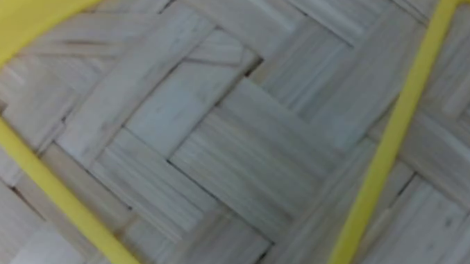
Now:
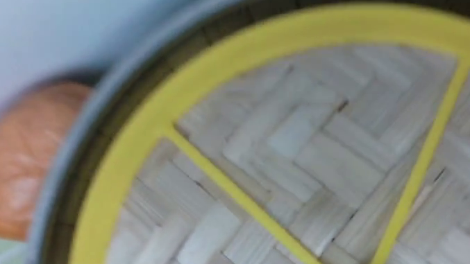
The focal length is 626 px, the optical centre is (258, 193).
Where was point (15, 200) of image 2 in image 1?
out of view
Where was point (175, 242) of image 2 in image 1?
out of view
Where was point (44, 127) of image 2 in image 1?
out of view
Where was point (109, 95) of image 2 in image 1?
out of view
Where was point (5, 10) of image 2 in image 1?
out of view
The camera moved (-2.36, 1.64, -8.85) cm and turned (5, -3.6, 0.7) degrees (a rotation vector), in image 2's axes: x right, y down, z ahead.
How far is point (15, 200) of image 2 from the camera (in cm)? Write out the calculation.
Same point in image 1: out of view, so can't triangulate
Depth ≈ 29.5 cm
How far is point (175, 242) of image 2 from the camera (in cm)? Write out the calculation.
Same point in image 1: out of view, so can't triangulate
Depth ≈ 23.4 cm
